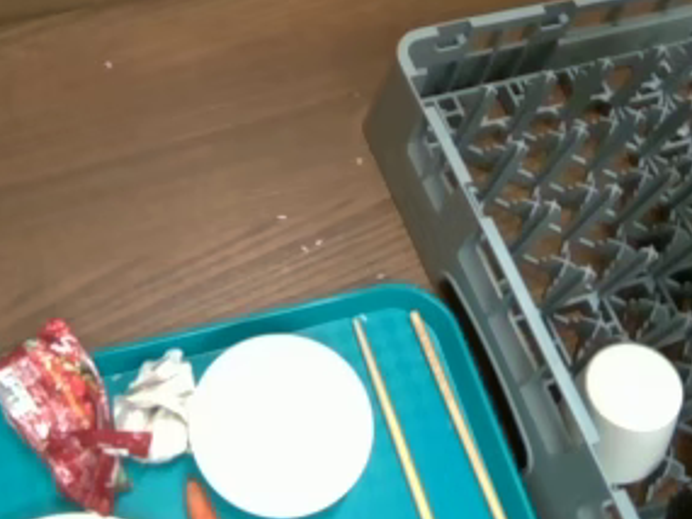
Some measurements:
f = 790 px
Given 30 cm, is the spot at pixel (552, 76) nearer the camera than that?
No.
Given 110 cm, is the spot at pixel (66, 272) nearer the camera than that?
Yes.
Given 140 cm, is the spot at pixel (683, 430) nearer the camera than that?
Yes.
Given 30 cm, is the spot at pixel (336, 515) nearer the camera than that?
No.
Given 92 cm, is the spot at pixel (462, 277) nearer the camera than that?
Yes.
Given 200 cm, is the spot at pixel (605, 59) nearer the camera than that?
Yes.
